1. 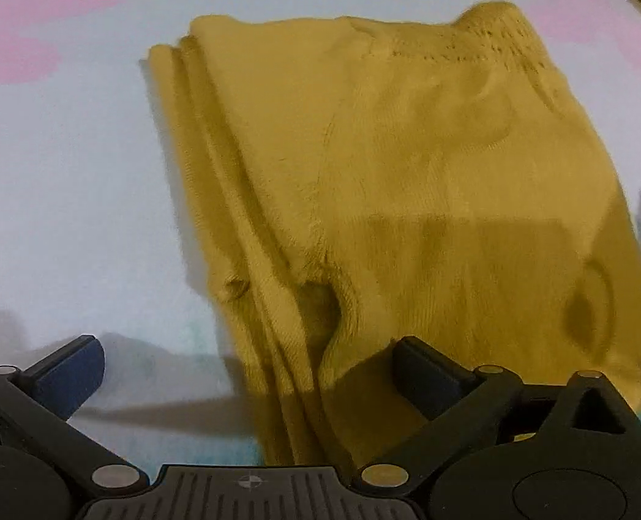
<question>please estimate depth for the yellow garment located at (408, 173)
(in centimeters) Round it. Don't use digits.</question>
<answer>Sixteen centimetres</answer>
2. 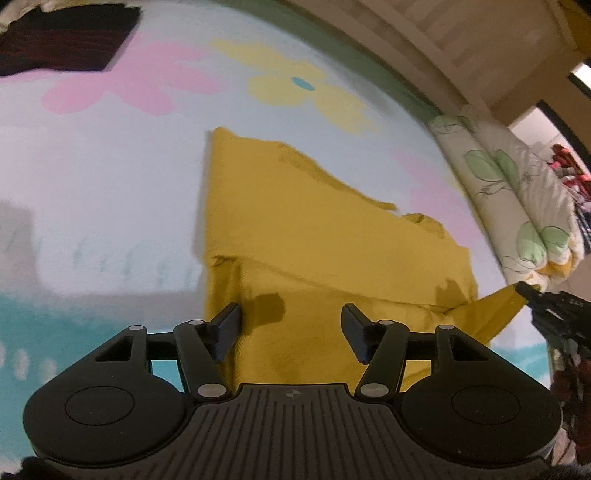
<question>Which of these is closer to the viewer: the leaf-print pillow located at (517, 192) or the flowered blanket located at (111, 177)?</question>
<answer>The flowered blanket</answer>
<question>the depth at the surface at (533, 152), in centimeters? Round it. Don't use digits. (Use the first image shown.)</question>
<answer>Eighteen centimetres</answer>
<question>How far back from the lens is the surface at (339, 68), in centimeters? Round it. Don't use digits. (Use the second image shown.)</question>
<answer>Fifty-seven centimetres</answer>
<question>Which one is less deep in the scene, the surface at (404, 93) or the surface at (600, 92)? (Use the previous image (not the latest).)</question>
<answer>The surface at (404, 93)</answer>
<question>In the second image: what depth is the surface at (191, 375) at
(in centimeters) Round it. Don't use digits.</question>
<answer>Seven centimetres</answer>
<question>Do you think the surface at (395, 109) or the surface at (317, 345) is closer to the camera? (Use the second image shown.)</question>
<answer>The surface at (317, 345)</answer>
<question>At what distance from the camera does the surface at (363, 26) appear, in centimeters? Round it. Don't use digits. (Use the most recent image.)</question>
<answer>Sixty-nine centimetres</answer>
